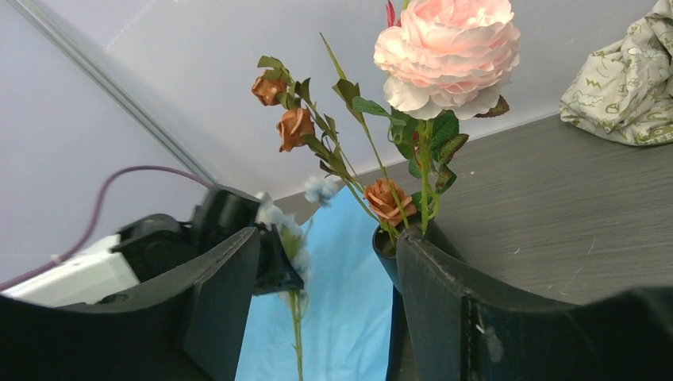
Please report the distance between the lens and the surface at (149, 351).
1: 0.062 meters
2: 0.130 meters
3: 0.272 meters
1
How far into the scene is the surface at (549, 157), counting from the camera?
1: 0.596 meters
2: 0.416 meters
1
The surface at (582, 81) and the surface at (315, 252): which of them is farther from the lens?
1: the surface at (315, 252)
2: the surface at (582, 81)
1
